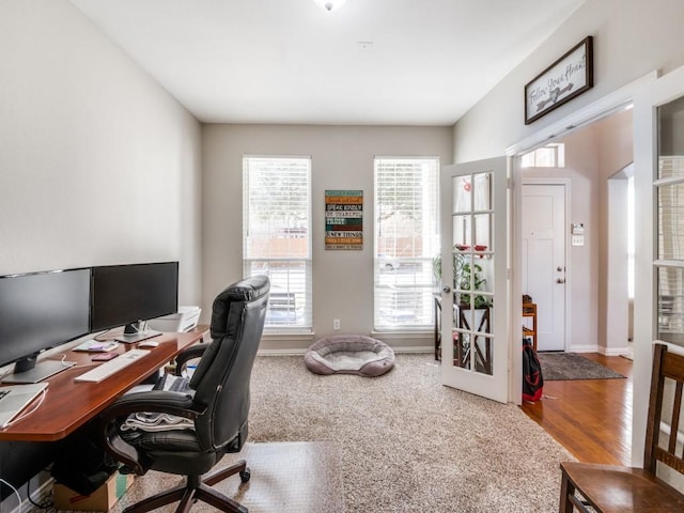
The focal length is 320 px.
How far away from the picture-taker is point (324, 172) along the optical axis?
388 cm

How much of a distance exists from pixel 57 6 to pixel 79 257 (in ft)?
4.66

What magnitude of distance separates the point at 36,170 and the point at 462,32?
2723 millimetres

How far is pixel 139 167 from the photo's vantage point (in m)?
2.60

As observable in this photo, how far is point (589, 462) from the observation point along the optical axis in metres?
1.99

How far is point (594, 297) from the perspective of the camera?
4035mm

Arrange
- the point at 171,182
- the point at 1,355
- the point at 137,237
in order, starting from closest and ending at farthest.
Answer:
the point at 1,355 → the point at 137,237 → the point at 171,182

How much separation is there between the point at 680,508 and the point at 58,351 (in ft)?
9.62

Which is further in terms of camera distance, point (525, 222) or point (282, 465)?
point (525, 222)

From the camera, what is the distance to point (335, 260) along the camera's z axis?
12.8ft

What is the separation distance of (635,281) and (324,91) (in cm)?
276

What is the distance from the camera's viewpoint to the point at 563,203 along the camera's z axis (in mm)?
4043

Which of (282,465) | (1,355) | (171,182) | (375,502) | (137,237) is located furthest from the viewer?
(171,182)

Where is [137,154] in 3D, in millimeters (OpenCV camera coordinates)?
(-1648, -822, 2564)

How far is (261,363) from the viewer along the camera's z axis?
361cm

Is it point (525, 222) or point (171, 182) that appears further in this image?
point (525, 222)

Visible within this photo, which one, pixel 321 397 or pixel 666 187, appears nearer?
pixel 666 187

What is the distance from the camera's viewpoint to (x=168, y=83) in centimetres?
290

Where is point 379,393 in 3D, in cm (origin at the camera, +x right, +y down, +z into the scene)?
(34, 124, 288)

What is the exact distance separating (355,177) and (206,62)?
6.33 feet

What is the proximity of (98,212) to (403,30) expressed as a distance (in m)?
2.40

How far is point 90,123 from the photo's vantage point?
2.05 meters

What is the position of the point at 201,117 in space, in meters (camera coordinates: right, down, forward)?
(-1.60, -1.59, 3.63)
